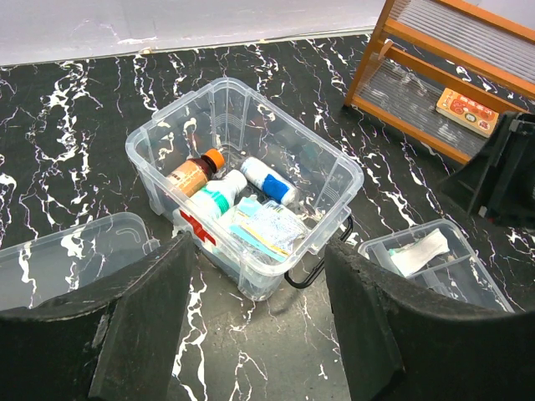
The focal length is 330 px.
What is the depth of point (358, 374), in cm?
9.9
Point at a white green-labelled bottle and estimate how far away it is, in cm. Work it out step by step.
Location: (216, 198)
Edges: (212, 181), (232, 205)
Size in the image = sqrt((232 - 212)**2 + (205 - 181)**2) = 31 px
Physical size ~ 4.0 cm
Depth = focal length * physical size / size in the image = 330 * 4.0 / 31 = 42.6 cm
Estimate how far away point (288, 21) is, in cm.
65.5
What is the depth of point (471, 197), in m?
0.33
